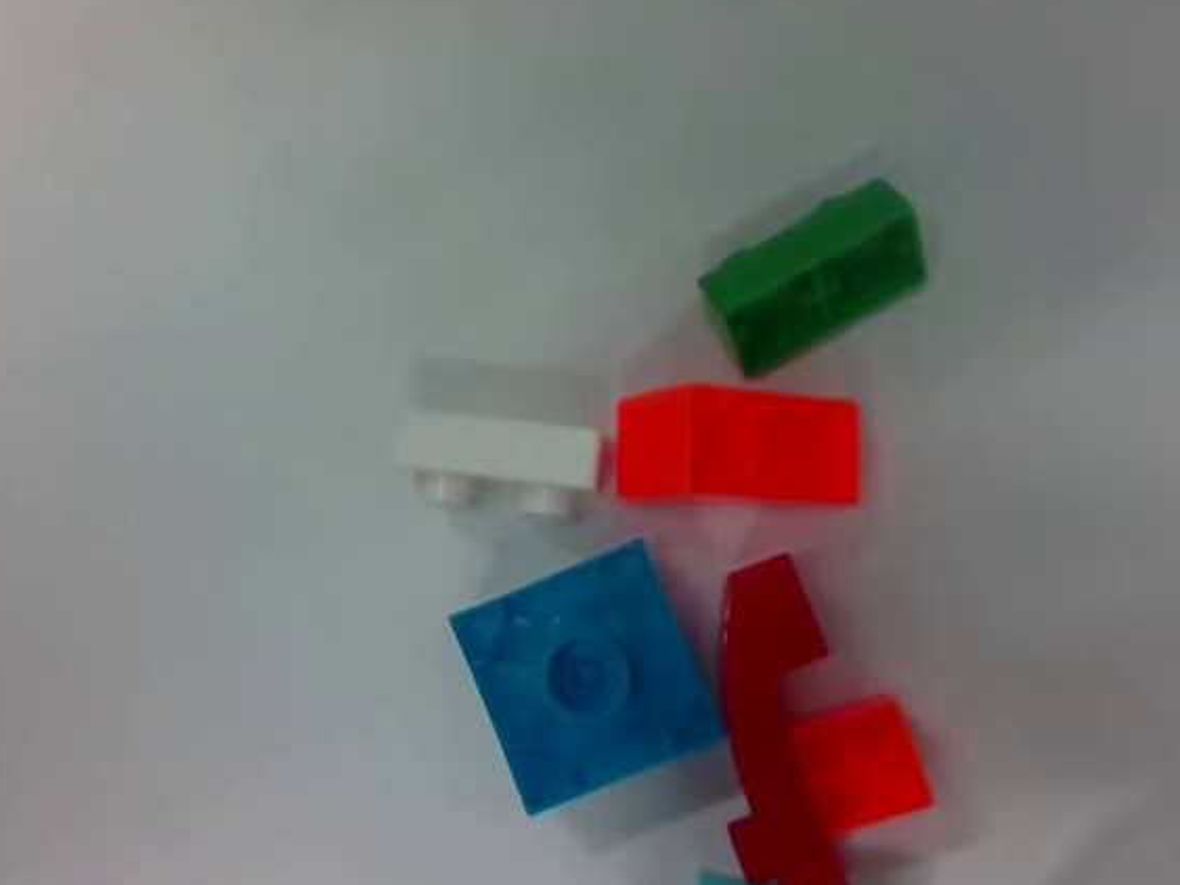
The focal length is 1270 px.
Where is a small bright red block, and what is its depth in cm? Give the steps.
Position in the image: (856, 751)
Edge pixels: (842, 708), (879, 821)
Apparent size = √((879 − 842)² + (821 − 708)²) = 119 px
Actual size ≈ 1.7 cm
Depth = focal length × actual size / apparent size = 1270 × 1.7 / 119 = 18.1 cm
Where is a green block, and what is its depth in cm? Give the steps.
Position in the image: (782, 294)
Edge pixels: (724, 326), (914, 220)
Apparent size = √((914 − 724)² + (326 − 220)²) = 218 px
Actual size ≈ 3.2 cm
Depth = focal length × actual size / apparent size = 1270 × 3.2 / 218 = 18.6 cm
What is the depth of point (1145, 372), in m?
0.196
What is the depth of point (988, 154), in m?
0.202
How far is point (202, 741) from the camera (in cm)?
20.5
